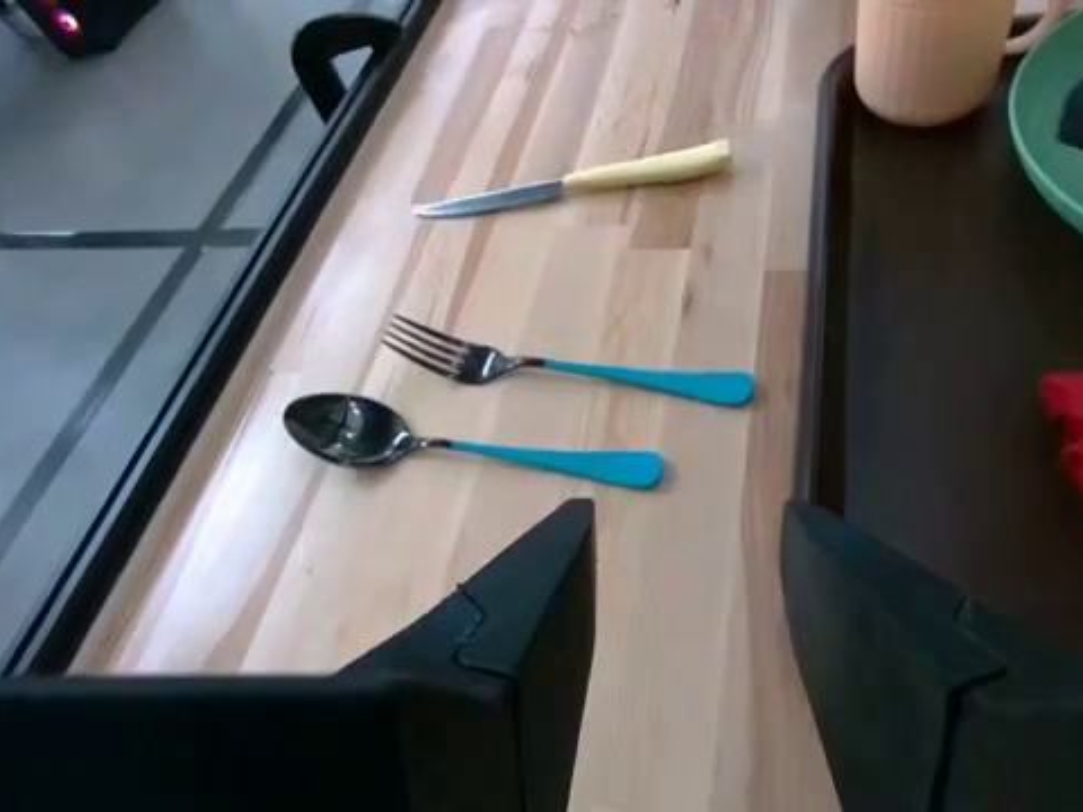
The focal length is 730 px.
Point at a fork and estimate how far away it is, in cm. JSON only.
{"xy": [470, 362], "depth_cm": 40.5}
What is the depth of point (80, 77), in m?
2.766
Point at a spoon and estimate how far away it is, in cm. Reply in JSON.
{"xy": [348, 429], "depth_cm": 37.5}
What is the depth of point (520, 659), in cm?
6.3
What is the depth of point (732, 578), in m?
0.310
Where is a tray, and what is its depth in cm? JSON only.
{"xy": [971, 301], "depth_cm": 36.5}
